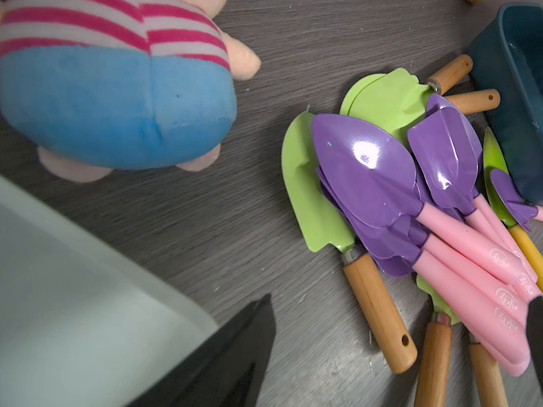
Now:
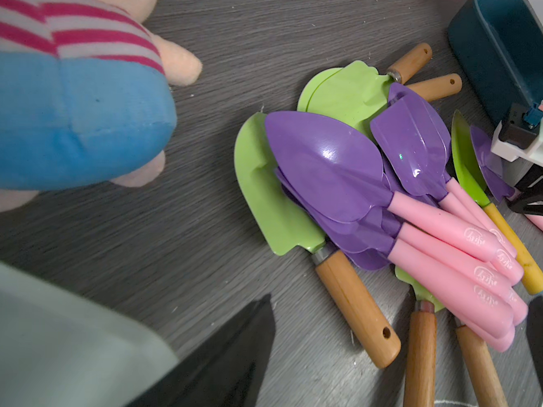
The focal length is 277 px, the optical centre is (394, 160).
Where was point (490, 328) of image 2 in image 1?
[506, 352]
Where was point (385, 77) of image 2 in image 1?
[424, 87]
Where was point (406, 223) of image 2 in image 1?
[432, 235]
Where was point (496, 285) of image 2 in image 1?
[517, 310]
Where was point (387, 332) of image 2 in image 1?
[406, 339]
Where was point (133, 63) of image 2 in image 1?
[208, 61]
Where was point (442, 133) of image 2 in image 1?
[475, 148]
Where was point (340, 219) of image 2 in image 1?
[371, 223]
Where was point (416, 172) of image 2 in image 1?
[445, 185]
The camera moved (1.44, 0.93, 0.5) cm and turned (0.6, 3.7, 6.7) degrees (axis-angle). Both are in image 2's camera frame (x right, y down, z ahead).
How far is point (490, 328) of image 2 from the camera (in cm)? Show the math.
In image 1: (506, 352)
Lens distortion: small, but non-square pixels can throw off triangulation
Depth by eye ≈ 19.9 cm
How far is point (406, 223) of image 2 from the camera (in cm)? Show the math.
In image 1: (432, 235)
Lens distortion: small
Without the rotation = (432, 235) rotated by (-0.6, -3.7, -6.7) degrees = (423, 234)
Shift in x = 423 - 406 = 17 px
Pixels from centre = 423 - 394 = 29 px
Depth = (focal length * move right - pixels from centre * move ahead) / shift = (277 * 1.44 - 29 * 0.5) / 17 = (398.88 - 14.5) / 17 = 384.38 / 17 = 22.6 cm
